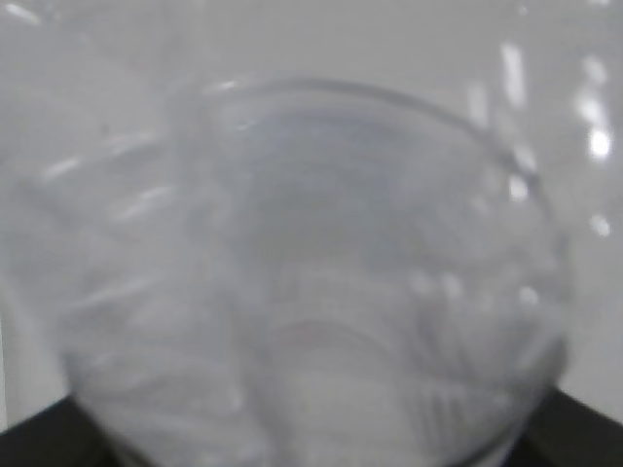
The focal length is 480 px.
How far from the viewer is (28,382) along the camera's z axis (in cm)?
41.5

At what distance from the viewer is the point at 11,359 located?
42.3cm
